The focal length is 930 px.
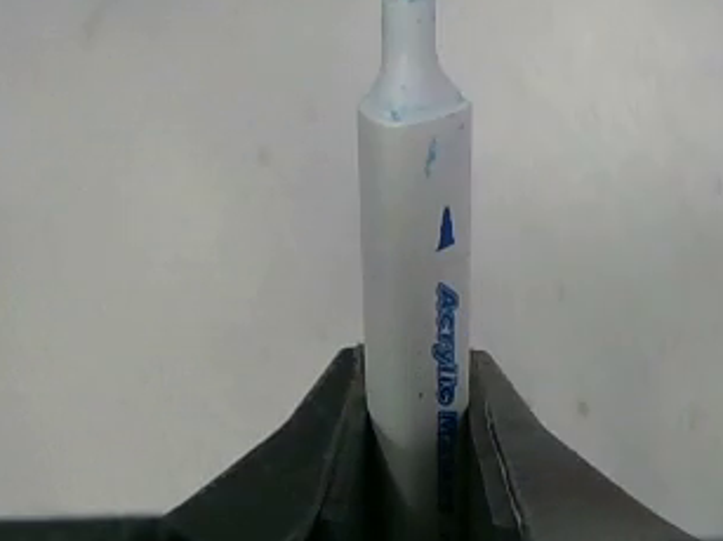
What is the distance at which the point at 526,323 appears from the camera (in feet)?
0.882

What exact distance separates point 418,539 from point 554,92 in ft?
0.638

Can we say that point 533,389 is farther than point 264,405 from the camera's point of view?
No

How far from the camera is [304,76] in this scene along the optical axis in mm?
313

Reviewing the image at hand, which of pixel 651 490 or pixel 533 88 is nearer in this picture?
pixel 651 490

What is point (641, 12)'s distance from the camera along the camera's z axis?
27.3cm

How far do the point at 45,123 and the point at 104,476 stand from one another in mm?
133

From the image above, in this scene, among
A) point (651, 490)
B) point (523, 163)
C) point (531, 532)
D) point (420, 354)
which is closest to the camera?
point (531, 532)

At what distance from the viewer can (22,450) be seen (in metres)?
0.328

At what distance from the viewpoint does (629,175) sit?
0.265m

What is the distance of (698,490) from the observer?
24.3 cm

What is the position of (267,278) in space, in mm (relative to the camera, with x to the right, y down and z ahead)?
(-30, 2, 304)

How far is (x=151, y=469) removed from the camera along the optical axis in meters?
0.307

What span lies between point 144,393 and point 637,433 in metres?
0.159

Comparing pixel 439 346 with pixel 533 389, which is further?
pixel 533 389

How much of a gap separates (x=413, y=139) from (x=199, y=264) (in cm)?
22.8

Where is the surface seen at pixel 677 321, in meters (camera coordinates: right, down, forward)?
(0.088, 0.014, 0.253)

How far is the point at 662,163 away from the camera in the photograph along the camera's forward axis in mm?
262

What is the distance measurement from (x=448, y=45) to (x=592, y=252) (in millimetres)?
83

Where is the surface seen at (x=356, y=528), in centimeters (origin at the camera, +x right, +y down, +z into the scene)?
(0.0, 2.5, 9.4)

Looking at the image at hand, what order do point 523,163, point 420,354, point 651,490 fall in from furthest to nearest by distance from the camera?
point 523,163 → point 651,490 → point 420,354

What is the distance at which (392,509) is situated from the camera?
0.369ft

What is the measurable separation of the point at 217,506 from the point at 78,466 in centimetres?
24.9
